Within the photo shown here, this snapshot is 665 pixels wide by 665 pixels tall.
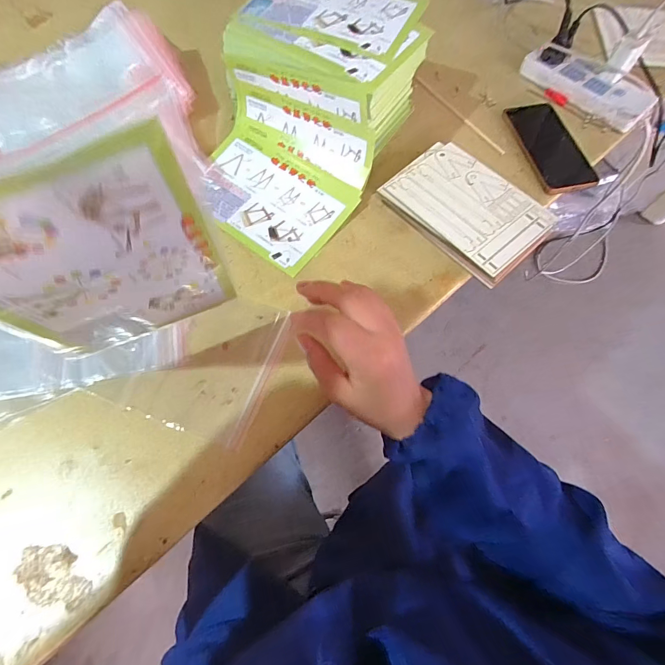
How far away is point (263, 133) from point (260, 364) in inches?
12.90

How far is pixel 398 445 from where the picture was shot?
0.33 m

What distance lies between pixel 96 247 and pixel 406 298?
0.32 metres

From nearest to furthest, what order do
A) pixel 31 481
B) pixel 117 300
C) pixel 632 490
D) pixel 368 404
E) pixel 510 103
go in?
pixel 117 300 → pixel 368 404 → pixel 31 481 → pixel 510 103 → pixel 632 490

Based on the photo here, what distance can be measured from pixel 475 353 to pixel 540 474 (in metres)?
0.87

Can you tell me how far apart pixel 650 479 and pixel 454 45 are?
1.18 meters

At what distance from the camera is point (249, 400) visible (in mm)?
397

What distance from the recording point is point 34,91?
533mm

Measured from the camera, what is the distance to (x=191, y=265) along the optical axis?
0.936 ft

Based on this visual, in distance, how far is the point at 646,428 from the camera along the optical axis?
4.085 feet

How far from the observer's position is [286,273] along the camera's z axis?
0.46 m

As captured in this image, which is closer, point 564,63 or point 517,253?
point 517,253

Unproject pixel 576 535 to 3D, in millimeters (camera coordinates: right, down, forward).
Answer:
(188, 157, 299)

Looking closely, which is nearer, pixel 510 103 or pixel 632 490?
pixel 510 103

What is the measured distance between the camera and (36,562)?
1.100 feet

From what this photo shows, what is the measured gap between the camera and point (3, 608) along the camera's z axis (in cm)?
31.9

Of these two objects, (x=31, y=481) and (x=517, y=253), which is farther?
(x=517, y=253)

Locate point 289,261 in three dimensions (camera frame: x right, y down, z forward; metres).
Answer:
(-0.053, -0.087, 0.466)

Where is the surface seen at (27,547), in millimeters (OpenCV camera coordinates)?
(-269, 189, 339)

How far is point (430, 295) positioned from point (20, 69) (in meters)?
0.69

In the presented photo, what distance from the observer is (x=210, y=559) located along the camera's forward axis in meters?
0.49

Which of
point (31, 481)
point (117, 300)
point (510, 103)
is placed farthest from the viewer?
point (510, 103)

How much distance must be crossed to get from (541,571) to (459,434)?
0.409 ft
